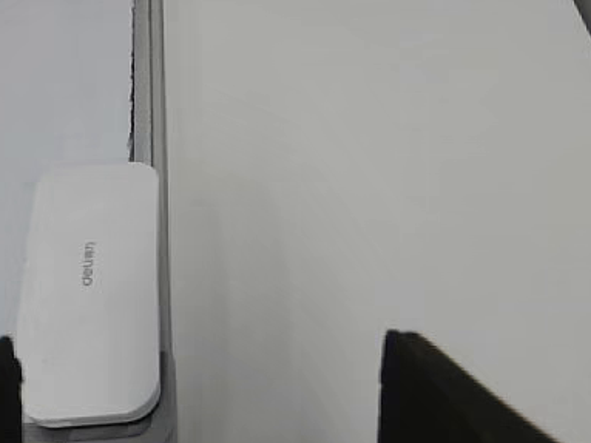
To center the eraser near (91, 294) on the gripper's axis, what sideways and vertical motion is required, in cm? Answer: left: 4.4 / down: 9.2
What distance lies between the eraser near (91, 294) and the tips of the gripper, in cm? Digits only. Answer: 22.0
